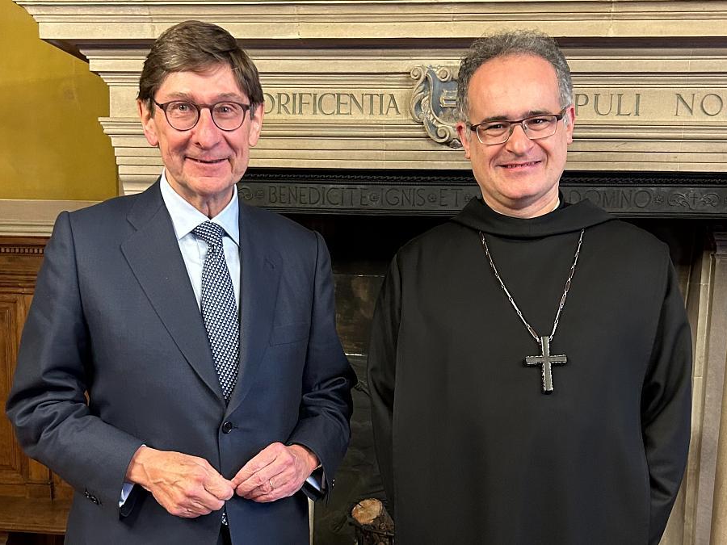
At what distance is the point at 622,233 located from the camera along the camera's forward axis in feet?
5.24

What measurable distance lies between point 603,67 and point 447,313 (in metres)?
1.36

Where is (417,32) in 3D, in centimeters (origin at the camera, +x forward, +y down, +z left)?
(247, -83, -19)

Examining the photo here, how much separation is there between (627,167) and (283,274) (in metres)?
1.54

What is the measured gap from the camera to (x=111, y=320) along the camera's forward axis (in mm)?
1433

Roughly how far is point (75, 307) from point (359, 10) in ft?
5.02

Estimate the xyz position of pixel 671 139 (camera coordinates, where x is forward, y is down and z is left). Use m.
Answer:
(2.51, -0.47, -1.09)

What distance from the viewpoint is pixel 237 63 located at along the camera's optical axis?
4.72 ft

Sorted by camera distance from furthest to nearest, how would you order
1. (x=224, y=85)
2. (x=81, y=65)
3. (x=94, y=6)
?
(x=81, y=65)
(x=94, y=6)
(x=224, y=85)

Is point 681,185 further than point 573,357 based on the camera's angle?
Yes

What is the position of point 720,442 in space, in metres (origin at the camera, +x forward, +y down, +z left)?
(2.74, 0.66, -1.38)

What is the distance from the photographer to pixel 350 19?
2500 mm

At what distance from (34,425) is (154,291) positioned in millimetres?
352

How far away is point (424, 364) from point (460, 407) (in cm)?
12

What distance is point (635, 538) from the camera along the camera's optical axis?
156 cm

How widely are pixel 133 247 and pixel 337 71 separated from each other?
1.36m

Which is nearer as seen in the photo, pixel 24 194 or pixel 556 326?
pixel 556 326

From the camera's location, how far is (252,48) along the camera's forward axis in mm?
2611

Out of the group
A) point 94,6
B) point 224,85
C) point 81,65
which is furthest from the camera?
point 81,65

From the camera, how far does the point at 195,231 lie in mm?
1518

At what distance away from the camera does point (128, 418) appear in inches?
57.7

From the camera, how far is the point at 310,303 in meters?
1.63

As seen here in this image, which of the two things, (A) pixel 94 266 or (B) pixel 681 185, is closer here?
(A) pixel 94 266
